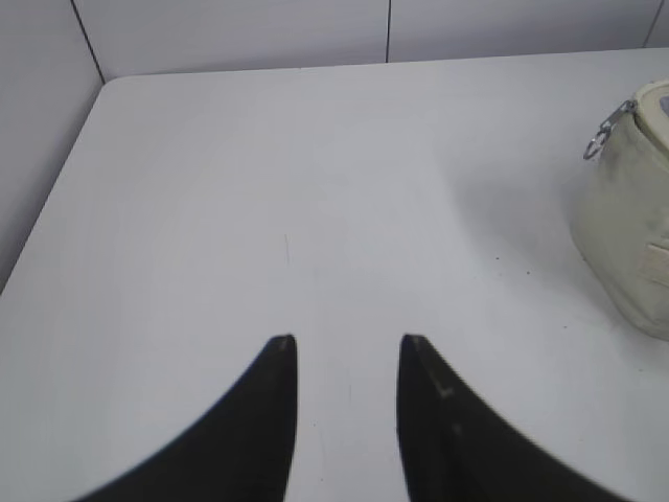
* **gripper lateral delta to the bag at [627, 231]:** 217 millimetres right.
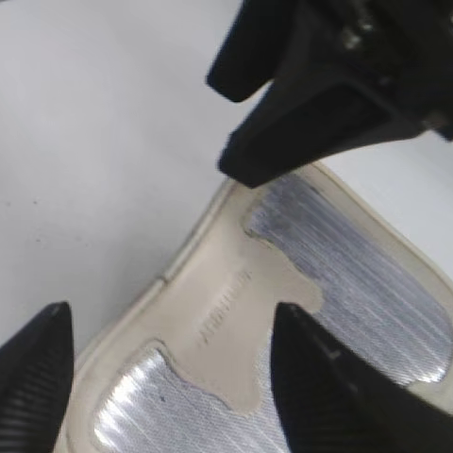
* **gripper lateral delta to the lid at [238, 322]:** 30 millimetres right.
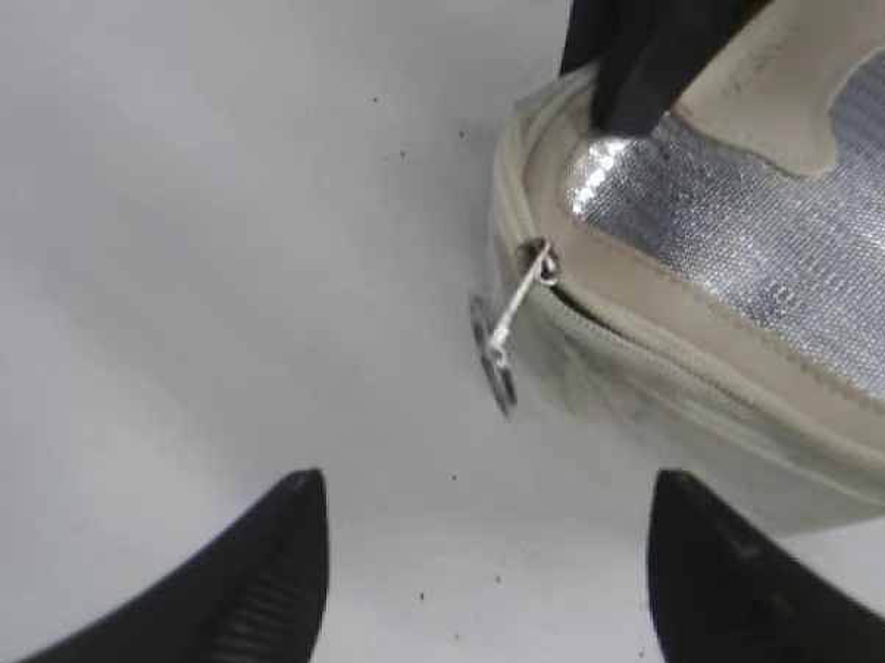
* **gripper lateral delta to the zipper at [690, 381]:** 44 millimetres right.
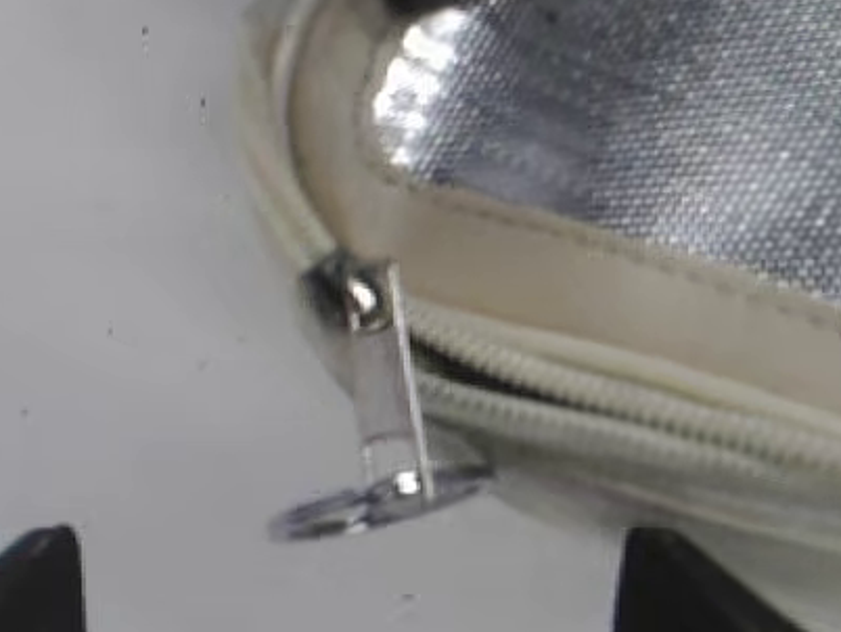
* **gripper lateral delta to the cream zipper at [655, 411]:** 34 millimetres right.
